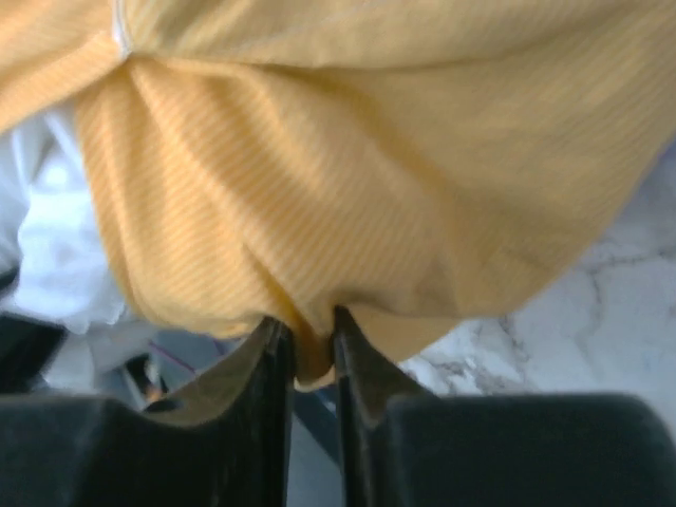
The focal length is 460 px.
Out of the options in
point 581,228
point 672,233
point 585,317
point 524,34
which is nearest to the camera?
point 524,34

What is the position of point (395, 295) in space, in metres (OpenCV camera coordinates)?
(0.017, 0.012, 0.137)

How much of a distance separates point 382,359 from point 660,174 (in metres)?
0.158

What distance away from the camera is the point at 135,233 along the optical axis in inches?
5.24

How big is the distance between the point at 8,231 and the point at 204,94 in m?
0.122

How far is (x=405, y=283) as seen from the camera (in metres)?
0.136

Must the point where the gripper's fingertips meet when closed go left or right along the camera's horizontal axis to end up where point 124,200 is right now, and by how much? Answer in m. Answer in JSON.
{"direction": "left", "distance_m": 0.054}

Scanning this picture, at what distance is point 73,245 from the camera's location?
0.549 feet

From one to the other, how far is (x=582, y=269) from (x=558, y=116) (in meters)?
0.108

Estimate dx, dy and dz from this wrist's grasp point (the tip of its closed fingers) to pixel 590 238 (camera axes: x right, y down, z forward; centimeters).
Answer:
(9.7, -2.5, 1.3)

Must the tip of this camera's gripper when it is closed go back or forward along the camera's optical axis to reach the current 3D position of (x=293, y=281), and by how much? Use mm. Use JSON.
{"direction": "back", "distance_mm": 26}

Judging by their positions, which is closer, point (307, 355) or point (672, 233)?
point (307, 355)

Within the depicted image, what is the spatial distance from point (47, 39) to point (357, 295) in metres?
0.114

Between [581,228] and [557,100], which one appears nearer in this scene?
[557,100]

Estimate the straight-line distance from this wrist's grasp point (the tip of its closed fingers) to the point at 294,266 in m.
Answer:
0.032

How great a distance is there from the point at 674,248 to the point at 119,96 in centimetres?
21.0

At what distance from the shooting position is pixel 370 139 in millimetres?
127

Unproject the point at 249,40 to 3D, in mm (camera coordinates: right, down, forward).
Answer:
(-23, -55, 119)

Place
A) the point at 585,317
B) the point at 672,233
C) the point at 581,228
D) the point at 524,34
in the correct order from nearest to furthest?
the point at 524,34
the point at 581,228
the point at 672,233
the point at 585,317

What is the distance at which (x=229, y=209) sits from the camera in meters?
0.119

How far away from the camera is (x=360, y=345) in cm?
10.4

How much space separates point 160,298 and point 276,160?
0.187 ft

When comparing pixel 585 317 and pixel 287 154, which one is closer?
pixel 287 154

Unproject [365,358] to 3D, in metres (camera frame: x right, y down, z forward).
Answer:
(0.006, 0.022, 0.096)

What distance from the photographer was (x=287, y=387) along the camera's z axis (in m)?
0.111

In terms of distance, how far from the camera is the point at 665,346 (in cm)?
19.6

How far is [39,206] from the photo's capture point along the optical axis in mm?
163
